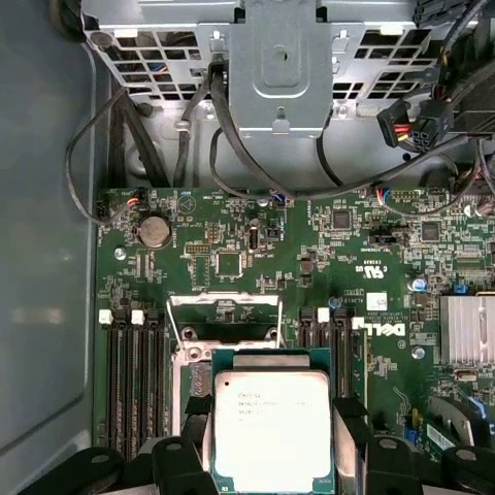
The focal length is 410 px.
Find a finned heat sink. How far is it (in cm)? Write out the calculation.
Location: (479, 328)
Edge pixels: (480, 296), (480, 365)
Size in pixels = 365 − 296 = 69 px
Physical size ≈ 4.3 cm
Depth = focal length × physical size ÷ size in pixels = 410 × 4.3 ÷ 69 = 25.6 cm
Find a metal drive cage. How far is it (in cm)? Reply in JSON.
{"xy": [273, 63], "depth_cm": 19.1}
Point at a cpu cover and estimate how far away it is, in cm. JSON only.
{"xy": [198, 299], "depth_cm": 26.8}
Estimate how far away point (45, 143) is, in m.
0.212
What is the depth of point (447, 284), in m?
0.264
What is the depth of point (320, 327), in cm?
25.8
